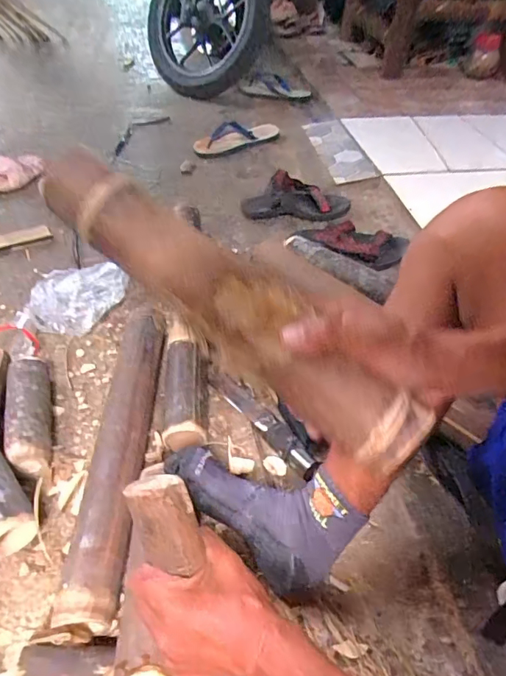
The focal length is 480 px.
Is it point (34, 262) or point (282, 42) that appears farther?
point (282, 42)

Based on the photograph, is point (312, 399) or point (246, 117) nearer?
point (312, 399)

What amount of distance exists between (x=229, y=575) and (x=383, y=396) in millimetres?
199

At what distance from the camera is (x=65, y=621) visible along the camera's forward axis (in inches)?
18.92

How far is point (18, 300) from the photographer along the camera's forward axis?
92.2 centimetres

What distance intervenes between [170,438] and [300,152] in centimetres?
99.5

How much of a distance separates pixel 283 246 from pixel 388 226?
0.288 metres

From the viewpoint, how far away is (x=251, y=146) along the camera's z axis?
4.714ft

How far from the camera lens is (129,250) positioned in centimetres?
36.9

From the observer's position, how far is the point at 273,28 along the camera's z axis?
213.4 centimetres

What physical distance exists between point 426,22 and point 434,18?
0.152 feet

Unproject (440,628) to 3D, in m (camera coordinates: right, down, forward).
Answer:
(0.212, 0.328, 0.544)

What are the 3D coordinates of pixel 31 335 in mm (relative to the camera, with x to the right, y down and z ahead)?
(-378, -4, 820)

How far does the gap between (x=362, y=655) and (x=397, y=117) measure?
1511 mm

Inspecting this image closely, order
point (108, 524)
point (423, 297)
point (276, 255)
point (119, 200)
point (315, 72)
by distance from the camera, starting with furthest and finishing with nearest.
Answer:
point (315, 72) → point (276, 255) → point (108, 524) → point (423, 297) → point (119, 200)

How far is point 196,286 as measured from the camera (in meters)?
0.356

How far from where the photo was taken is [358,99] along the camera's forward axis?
1.634 metres

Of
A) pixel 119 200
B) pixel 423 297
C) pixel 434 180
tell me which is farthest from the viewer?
pixel 434 180

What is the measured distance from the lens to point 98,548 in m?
0.530

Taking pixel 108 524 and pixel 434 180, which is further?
pixel 434 180

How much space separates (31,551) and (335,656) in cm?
37.2

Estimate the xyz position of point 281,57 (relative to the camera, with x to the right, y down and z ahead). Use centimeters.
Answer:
(13.6, -134.5, 230.4)

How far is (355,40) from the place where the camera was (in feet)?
7.189
